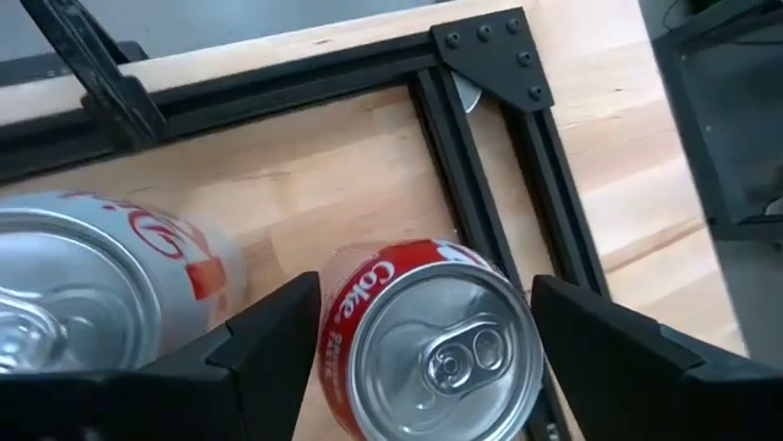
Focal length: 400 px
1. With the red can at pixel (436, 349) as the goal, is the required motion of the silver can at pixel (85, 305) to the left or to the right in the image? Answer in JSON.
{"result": "right"}
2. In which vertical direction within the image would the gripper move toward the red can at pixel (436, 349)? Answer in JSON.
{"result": "down"}
